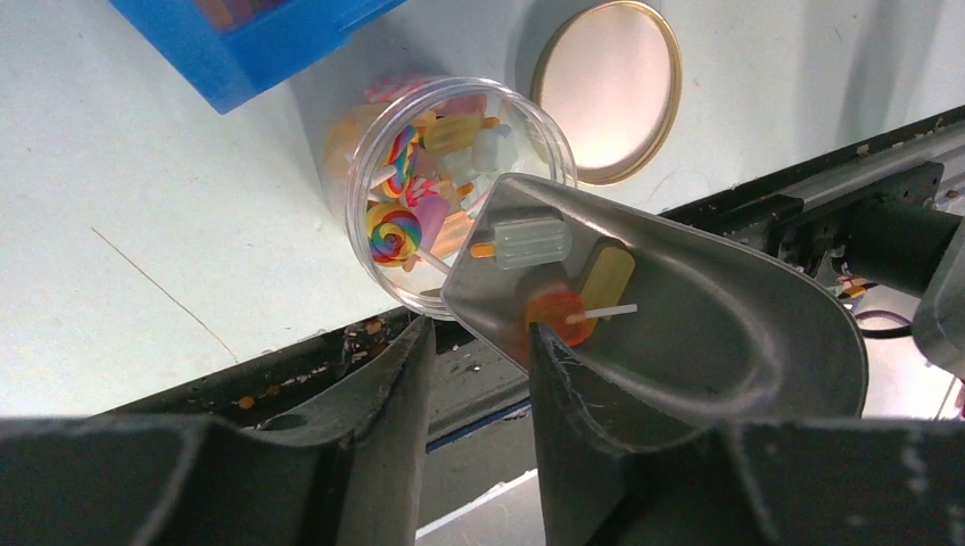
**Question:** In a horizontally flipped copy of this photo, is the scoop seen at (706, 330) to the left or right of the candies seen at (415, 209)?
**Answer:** left

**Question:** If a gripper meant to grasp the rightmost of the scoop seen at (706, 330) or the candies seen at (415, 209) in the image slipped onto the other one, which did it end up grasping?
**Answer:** the candies

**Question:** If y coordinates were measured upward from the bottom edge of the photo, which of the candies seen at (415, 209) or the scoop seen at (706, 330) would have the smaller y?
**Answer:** the scoop

